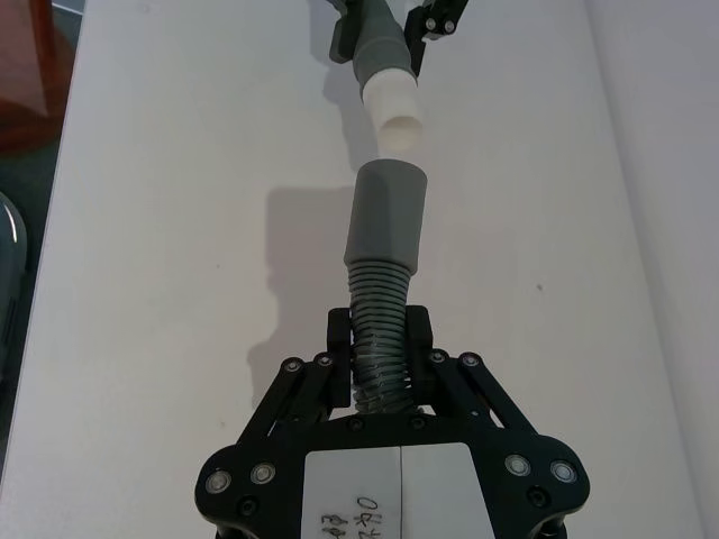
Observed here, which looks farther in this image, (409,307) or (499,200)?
(499,200)

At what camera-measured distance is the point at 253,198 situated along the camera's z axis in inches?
9.54

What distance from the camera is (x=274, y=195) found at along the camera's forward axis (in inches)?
9.80

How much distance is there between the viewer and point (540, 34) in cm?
41.6

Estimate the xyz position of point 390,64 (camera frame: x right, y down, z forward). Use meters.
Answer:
(0.012, -0.085, 0.182)

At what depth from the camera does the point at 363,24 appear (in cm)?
19.8

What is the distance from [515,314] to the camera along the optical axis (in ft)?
1.044

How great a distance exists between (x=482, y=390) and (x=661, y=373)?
31.7 centimetres

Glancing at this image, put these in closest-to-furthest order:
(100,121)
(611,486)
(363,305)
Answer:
(363,305) < (100,121) < (611,486)

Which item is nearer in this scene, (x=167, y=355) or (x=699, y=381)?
(x=167, y=355)

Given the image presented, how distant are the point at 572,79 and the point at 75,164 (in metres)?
0.415

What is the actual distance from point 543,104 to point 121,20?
33.1cm

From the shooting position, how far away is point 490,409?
13.4cm

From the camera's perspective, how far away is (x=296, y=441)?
111 mm

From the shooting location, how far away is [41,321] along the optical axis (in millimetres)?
176

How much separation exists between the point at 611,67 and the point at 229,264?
0.435 meters

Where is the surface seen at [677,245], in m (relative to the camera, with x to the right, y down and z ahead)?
(0.293, -0.022, 0.404)
